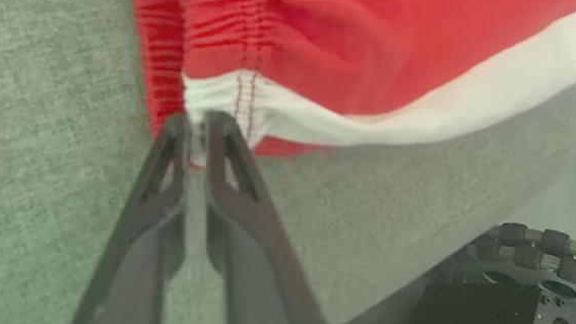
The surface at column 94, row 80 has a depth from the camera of 102 mm.
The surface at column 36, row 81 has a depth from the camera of 95 mm.
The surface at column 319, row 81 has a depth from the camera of 130 mm.
